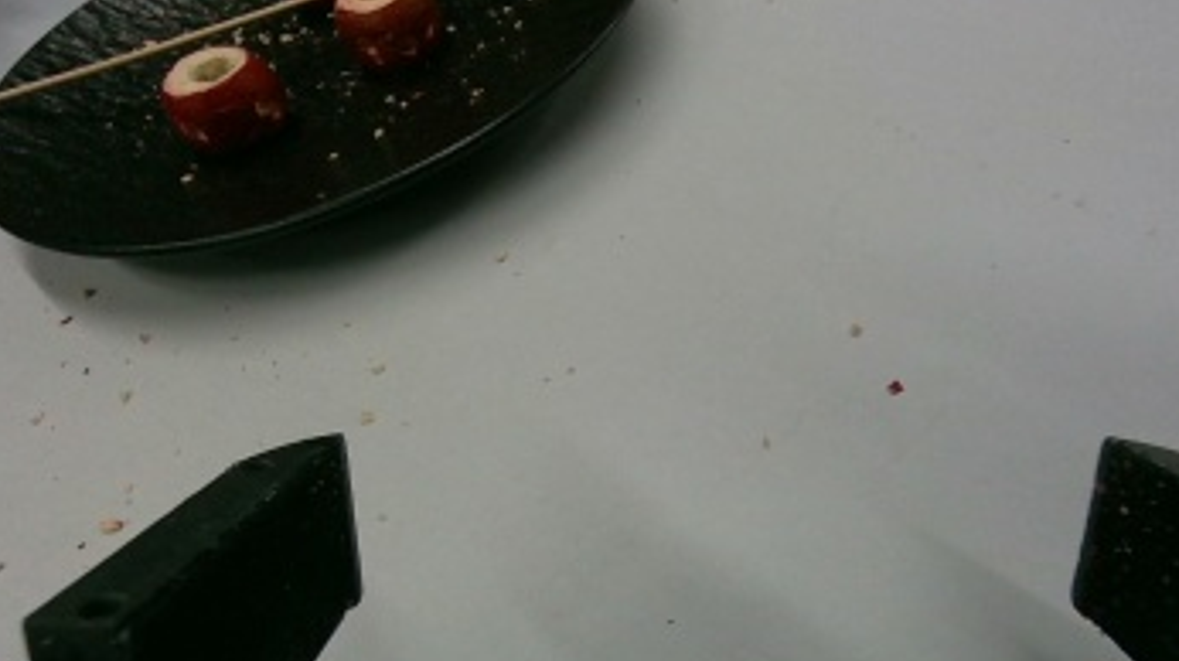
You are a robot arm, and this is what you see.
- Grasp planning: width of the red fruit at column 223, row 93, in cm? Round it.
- Maybe 3 cm.
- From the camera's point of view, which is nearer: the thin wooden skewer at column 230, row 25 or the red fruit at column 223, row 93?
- The closer one is the red fruit.
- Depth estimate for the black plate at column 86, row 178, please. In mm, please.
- About 206 mm from the camera.
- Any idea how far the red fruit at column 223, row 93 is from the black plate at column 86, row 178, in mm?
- My estimate is 49 mm.
